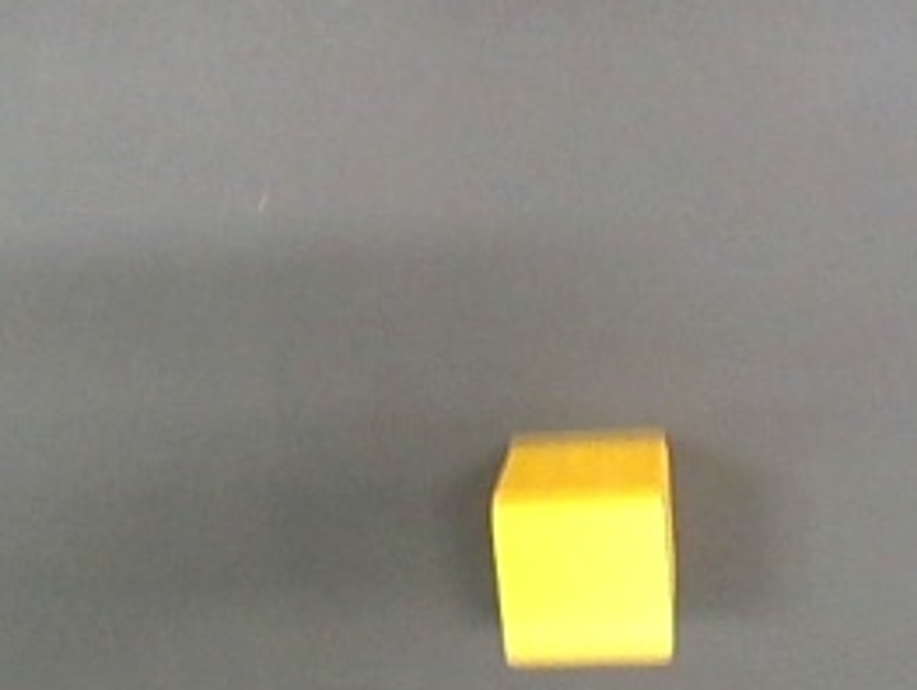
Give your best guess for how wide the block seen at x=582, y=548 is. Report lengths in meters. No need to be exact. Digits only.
0.05
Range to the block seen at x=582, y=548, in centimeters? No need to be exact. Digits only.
39
